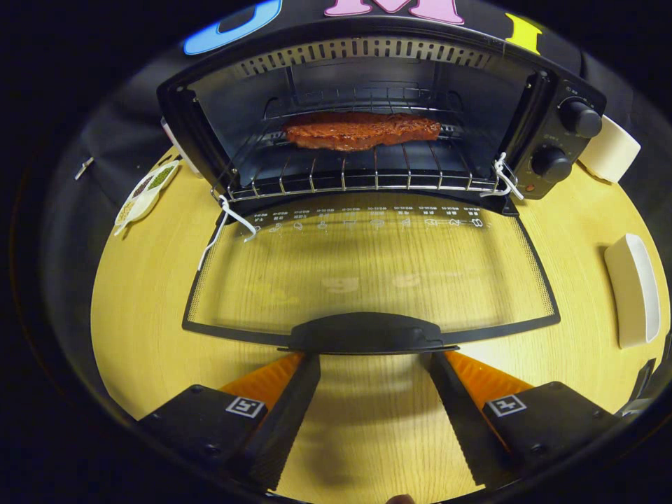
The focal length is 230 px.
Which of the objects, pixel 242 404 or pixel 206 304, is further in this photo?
pixel 206 304

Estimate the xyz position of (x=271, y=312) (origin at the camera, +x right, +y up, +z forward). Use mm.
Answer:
(-51, -52, 166)

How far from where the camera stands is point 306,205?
21.1 cm

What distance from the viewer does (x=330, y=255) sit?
18.2 cm

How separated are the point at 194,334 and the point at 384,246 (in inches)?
7.47

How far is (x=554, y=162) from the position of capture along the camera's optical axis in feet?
0.324

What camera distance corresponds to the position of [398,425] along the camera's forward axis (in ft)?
0.362

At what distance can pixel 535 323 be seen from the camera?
0.397 feet

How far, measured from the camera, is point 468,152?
184 mm

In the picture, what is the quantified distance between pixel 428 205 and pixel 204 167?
19.7 cm

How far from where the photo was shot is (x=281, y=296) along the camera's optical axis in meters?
0.172

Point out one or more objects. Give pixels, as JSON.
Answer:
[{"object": "door handle", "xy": [366, 332]}]

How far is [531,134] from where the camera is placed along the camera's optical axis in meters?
0.096

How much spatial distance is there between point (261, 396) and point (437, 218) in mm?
192

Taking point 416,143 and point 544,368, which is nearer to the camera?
point 544,368

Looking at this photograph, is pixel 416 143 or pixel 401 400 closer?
pixel 401 400

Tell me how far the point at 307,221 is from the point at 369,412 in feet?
0.598

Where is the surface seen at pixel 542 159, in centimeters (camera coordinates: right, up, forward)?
(15.3, 8.7, 10.7)
